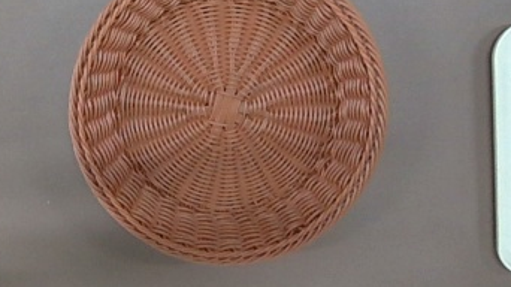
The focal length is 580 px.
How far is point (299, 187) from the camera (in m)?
0.583
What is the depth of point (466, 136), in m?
0.592
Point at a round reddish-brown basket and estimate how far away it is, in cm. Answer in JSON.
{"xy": [227, 93], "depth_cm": 57.3}
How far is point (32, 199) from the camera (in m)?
0.611
